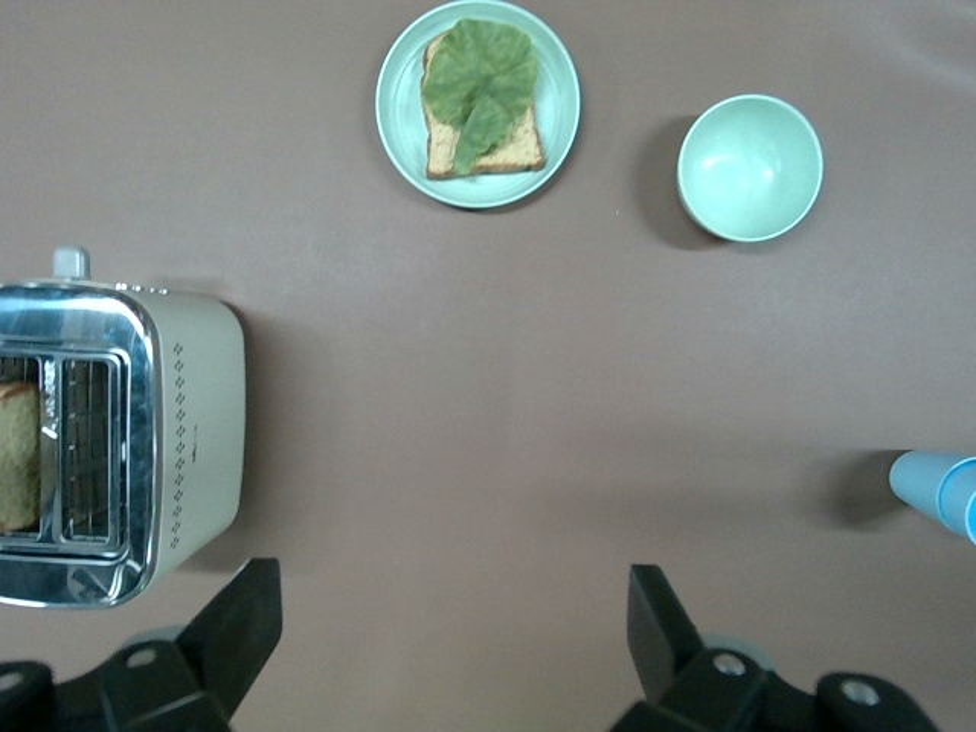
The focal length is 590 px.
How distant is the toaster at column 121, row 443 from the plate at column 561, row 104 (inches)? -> 19.5 inches.
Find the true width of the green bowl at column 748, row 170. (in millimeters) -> 133 millimeters.
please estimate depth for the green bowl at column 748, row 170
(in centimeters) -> 59.0 centimeters.
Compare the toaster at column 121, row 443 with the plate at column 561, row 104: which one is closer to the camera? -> The toaster.
